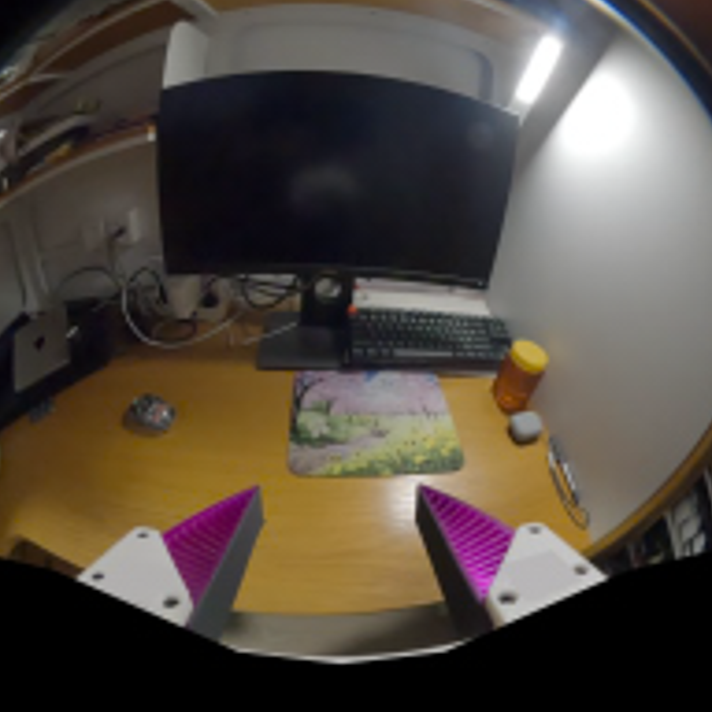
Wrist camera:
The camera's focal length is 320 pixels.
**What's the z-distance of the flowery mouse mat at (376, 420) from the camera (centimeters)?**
The flowery mouse mat at (376, 420) sits about 51.5 centimeters away.

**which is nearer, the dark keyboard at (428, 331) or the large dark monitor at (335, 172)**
The large dark monitor, by the look of it.

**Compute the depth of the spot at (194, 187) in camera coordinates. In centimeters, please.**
It's roughly 38.7 centimeters from the lens.

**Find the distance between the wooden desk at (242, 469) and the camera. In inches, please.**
Approximately 16.5 inches.

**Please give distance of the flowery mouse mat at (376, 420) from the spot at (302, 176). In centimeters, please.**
approx 39.0 centimeters

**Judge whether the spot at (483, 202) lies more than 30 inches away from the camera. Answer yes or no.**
no

